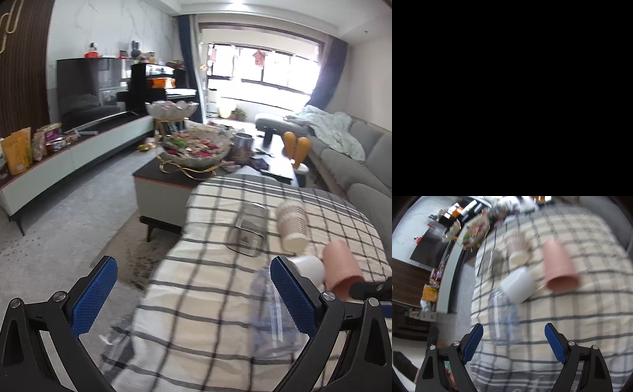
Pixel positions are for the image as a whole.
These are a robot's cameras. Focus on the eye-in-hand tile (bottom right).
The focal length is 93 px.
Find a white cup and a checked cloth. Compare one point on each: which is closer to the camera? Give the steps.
White cup: pixel (518, 286), depth ≈ 18.2 cm
Checked cloth: pixel (580, 316), depth ≈ 15.8 cm
Comparison: 15.8 < 18.2
Closer to the camera: checked cloth
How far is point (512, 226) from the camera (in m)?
0.32
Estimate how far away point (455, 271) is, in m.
1.37
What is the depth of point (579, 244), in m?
0.17
